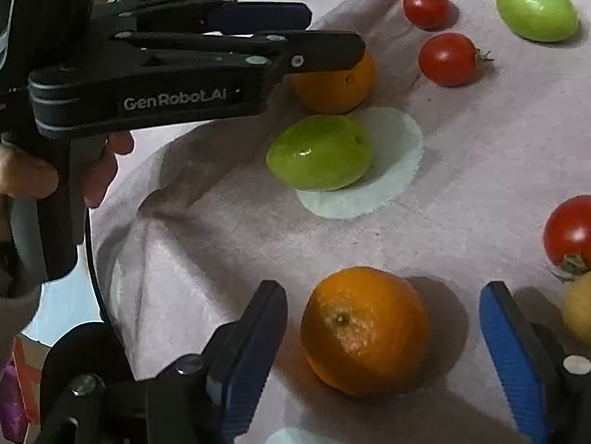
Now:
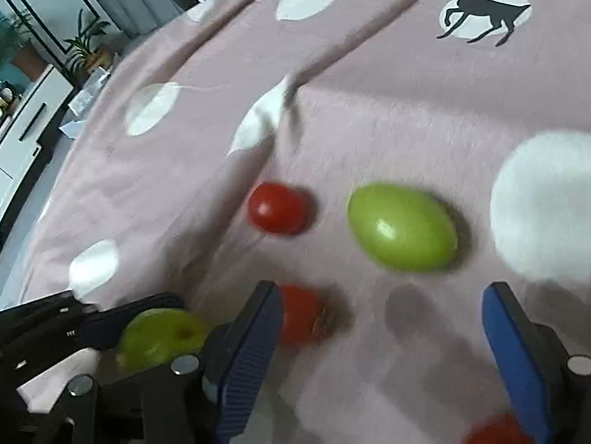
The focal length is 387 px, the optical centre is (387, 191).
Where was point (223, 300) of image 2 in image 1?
[371, 70]
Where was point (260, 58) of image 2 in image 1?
out of view
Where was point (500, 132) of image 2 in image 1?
out of view
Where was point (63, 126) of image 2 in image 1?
hidden
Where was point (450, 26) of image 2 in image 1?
out of view
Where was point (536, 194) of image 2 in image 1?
out of view
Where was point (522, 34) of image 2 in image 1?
out of view
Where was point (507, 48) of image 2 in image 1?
out of view
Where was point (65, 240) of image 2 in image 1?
hidden
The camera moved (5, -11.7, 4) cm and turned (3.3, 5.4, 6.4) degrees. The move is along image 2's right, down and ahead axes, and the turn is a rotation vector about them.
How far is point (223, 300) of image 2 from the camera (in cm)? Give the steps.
Match in image 1: (371, 70)
Lens distortion: too large to triangulate
Depth by eye ≈ 18.9 cm
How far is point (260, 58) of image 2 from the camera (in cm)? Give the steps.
Match in image 1: out of view, so can't triangulate
Depth by eye ≈ 31.1 cm
